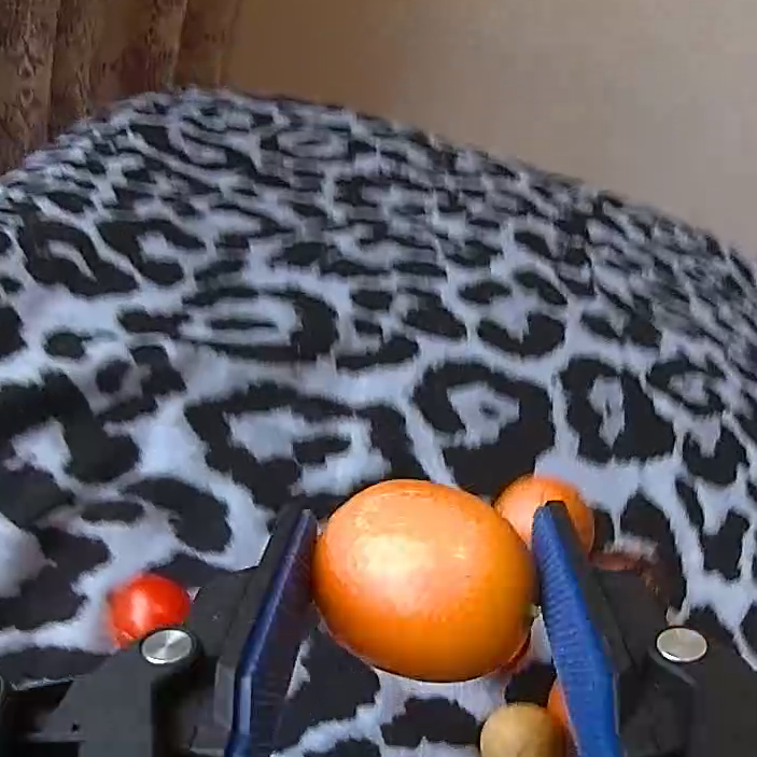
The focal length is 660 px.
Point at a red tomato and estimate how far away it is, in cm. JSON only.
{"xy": [146, 604], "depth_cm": 16.7}
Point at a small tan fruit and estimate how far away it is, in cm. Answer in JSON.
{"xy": [523, 740], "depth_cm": 16.8}
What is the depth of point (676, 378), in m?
0.367
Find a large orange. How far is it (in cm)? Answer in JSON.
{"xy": [421, 579], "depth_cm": 10.2}
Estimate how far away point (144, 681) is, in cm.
6.9
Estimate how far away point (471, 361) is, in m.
0.323
